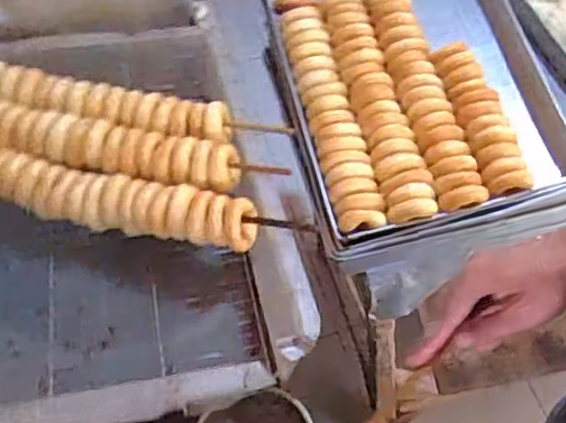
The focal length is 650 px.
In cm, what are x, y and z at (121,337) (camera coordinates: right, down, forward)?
(-20.7, 16.4, 87.6)

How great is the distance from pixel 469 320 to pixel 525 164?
0.43 metres

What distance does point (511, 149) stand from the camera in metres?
0.91

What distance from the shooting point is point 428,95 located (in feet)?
3.18

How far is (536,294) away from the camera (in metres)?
0.51

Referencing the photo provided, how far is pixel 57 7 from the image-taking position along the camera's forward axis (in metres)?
1.27

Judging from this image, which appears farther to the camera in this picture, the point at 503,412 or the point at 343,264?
the point at 503,412

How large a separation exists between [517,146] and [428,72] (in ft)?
0.61

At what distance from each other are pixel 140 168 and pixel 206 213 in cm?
14.6

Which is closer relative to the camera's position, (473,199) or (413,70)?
(473,199)

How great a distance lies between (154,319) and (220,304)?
89 millimetres

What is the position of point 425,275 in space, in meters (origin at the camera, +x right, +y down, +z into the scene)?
(0.220, 0.098, 0.987)

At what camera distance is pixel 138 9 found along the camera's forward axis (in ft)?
4.28

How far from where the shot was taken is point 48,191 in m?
0.95

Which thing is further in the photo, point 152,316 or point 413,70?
point 413,70

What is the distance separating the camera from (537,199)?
88.5cm

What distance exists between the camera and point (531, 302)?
1.692 feet

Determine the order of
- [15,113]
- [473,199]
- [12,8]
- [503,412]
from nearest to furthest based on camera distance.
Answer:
1. [473,199]
2. [15,113]
3. [12,8]
4. [503,412]

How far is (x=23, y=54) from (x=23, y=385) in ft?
1.81

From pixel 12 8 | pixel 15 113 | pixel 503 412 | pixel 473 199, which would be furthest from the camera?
pixel 503 412

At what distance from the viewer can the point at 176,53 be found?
1152 mm

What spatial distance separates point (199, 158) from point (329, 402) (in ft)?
2.59

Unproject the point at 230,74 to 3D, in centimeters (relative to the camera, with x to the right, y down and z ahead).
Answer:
(-8.9, -24.3, 117.6)
